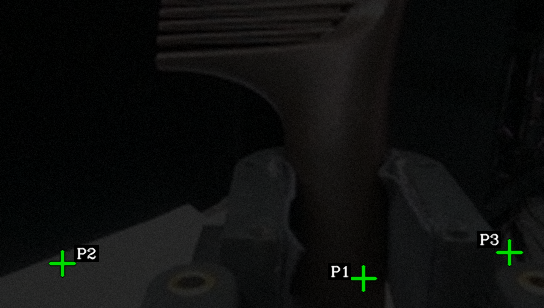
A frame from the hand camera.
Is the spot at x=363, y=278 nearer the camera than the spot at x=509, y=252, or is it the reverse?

the spot at x=363, y=278

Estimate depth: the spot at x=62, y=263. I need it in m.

0.421 metres

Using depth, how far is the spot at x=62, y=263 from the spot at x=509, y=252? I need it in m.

1.279 metres

